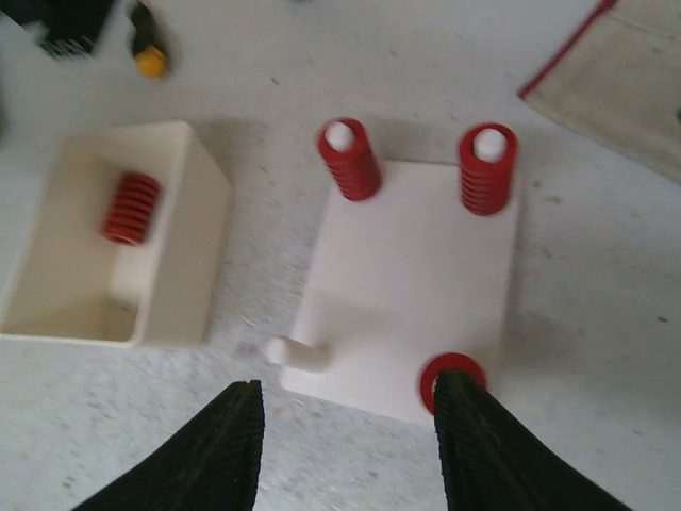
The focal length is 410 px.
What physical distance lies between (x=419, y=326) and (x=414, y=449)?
69 millimetres

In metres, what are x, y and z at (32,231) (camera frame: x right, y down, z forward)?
(-0.205, -0.015, 0.275)

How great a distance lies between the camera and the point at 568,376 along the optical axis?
8.73 inches

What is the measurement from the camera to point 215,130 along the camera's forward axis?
0.350m

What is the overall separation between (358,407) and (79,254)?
23.4 cm

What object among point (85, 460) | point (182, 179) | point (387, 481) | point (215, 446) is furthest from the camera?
point (85, 460)

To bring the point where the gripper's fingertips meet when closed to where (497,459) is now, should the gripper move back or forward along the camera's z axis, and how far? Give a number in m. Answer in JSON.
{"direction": "back", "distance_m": 0.038}

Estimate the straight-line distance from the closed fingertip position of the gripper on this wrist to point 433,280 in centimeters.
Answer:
16.1

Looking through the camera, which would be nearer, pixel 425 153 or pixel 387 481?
pixel 387 481

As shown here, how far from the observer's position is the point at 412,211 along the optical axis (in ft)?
0.876

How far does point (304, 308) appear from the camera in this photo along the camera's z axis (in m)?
0.260

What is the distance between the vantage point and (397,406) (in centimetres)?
22.5

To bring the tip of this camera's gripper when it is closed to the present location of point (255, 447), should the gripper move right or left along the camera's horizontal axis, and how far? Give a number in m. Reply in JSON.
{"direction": "left", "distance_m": 0.018}

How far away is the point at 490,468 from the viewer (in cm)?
6.0

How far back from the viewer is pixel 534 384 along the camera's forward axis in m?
0.225

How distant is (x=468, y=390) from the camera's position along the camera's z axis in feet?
0.257

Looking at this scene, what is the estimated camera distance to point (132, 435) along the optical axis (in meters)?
0.278

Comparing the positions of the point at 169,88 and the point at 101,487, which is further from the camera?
the point at 169,88

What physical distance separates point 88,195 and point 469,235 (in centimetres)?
27.7

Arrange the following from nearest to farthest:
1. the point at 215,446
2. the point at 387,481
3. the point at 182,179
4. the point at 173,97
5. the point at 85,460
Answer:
the point at 215,446 → the point at 387,481 → the point at 182,179 → the point at 85,460 → the point at 173,97

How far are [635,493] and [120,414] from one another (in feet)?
1.012

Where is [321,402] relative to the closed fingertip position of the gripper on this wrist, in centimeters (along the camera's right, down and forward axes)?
(-1.0, 5.8, 15.7)

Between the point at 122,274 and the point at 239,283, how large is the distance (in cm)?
10.3

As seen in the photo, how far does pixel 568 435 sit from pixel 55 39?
0.565 m

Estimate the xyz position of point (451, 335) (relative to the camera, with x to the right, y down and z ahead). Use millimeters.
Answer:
(64, 46, 231)

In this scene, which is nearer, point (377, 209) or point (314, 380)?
point (314, 380)

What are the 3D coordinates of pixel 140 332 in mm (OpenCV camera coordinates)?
(-107, 43, 223)
